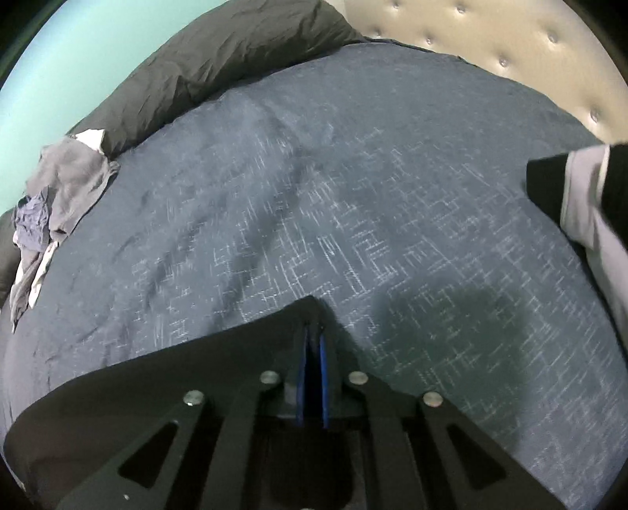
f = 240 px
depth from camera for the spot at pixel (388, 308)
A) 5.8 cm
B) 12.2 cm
B) 12.2 cm
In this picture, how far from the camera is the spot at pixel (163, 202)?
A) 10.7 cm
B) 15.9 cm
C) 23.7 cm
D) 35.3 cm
C) 23.7 cm
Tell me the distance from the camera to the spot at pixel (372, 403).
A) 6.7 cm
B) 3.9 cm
A) 6.7 cm
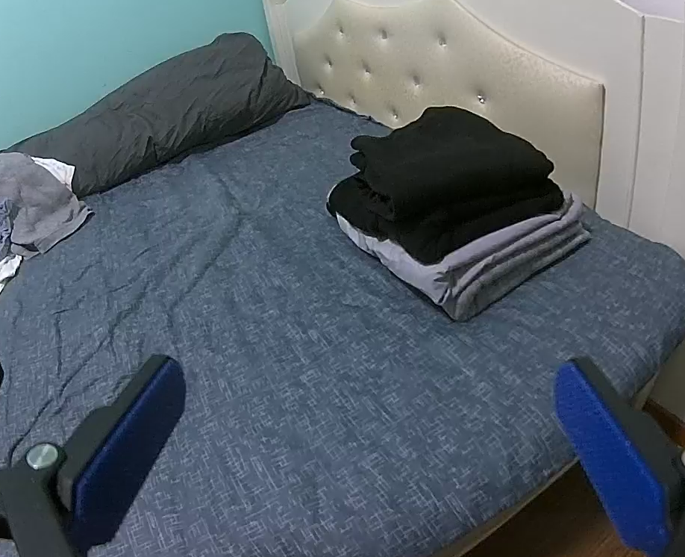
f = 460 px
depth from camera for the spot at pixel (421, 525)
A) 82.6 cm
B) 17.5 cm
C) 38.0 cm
C) 38.0 cm
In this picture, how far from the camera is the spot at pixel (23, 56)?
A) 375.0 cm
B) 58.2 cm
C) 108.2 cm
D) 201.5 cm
C) 108.2 cm
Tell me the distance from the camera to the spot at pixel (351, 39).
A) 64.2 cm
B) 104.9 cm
B) 104.9 cm
